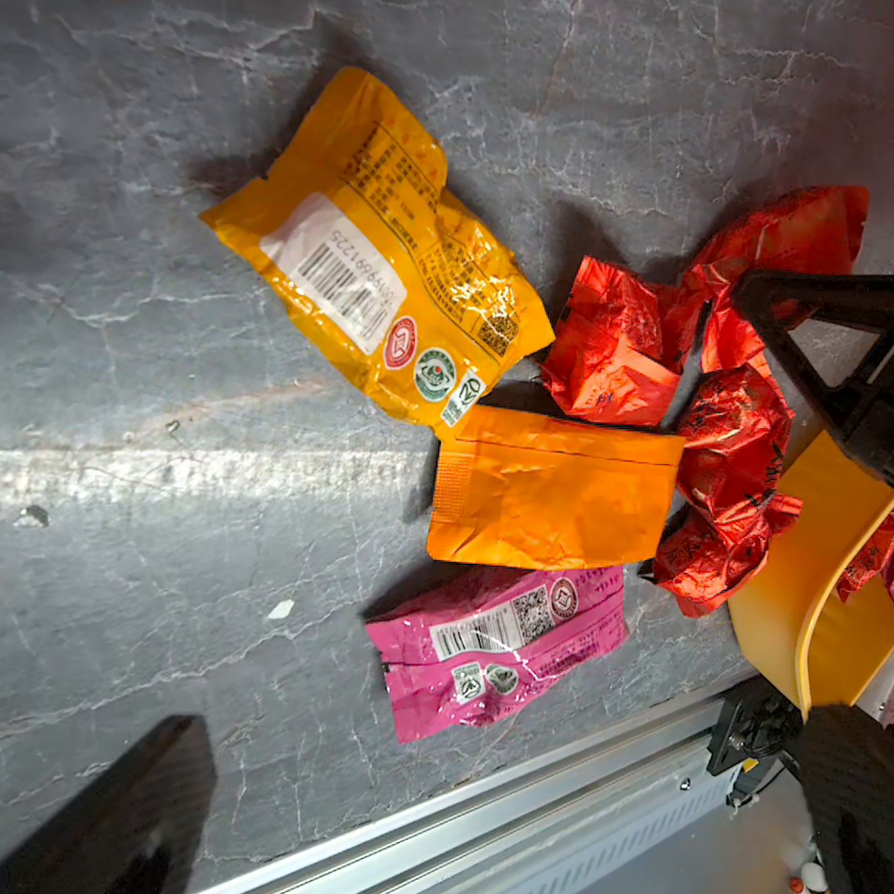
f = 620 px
The planar move that aligns the end effector with the yellow barcode packet located at (395, 278) is 29 mm left and 38 mm up.
Lining my fingers up with the pink printed packet located at (481, 643) takes a sideways move of 10 mm left.
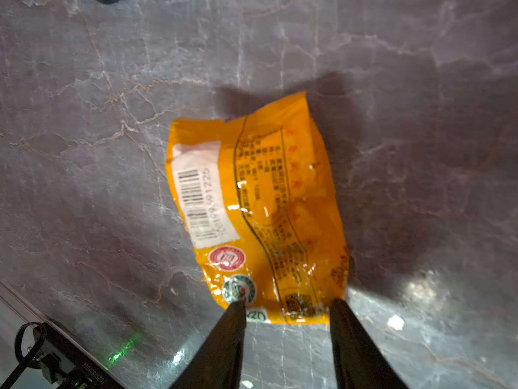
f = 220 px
The planar move that aligns the end effector with the yellow bag located at (252, 188) is 12 mm left and 54 mm up.
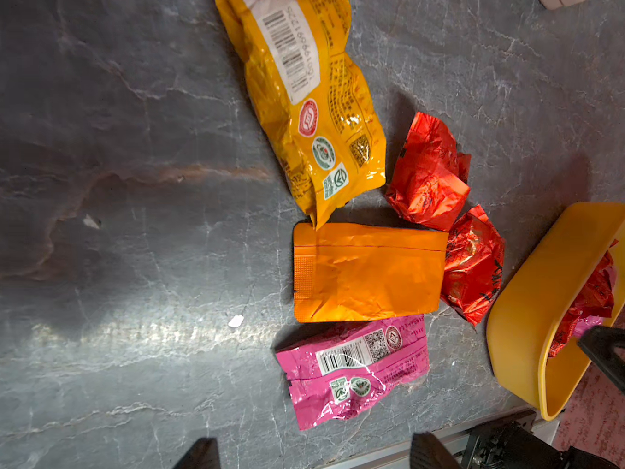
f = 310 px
The planar move that aligns the end effector with the yellow barcode packet located at (305, 81) is 4 mm left and 97 mm up.
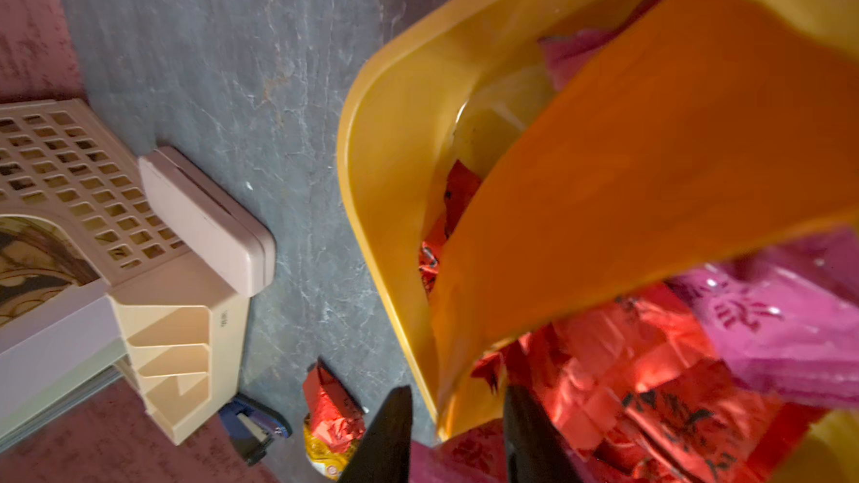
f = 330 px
The planar move that aligns the end effector with the pink packet located at (813, 326) is 90 mm right and 29 mm up.
